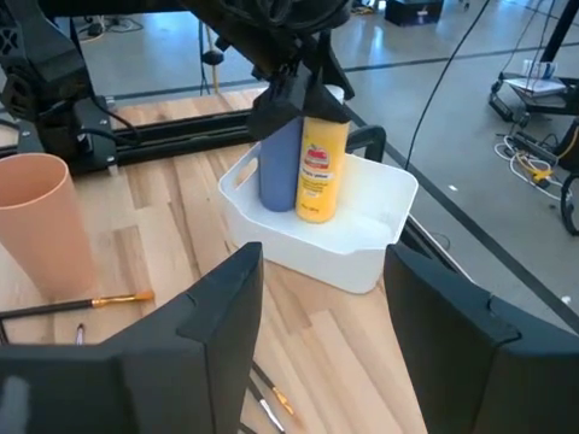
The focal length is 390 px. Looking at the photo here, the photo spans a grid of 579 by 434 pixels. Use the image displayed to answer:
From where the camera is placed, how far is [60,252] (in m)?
0.358

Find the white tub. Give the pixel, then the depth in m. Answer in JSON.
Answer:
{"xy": [321, 229], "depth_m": 0.486}

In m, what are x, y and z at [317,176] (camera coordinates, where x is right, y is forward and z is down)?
(0.032, 0.434, -0.045)

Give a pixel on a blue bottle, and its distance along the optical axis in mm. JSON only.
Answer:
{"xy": [278, 168], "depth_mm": 442}

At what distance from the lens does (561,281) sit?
5.092 feet

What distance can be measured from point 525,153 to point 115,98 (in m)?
2.559

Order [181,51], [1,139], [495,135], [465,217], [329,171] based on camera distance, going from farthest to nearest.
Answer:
1. [181,51]
2. [495,135]
3. [465,217]
4. [1,139]
5. [329,171]

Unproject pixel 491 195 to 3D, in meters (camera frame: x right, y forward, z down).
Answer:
(1.021, 1.955, -0.107)

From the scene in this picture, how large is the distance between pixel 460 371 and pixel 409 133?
8.152 ft

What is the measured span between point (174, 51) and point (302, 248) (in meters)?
3.264

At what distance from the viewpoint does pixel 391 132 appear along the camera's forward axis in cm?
238.9

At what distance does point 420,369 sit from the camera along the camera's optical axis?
8.4cm

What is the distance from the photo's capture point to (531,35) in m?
3.933

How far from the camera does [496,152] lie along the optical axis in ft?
7.430

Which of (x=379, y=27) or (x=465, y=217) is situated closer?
(x=465, y=217)

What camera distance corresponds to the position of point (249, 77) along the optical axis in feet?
9.541

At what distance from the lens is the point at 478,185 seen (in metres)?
2.020

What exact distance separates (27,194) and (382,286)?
0.365 m

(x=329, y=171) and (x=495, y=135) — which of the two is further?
(x=495, y=135)

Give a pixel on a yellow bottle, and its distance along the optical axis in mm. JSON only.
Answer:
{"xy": [321, 169], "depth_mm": 427}
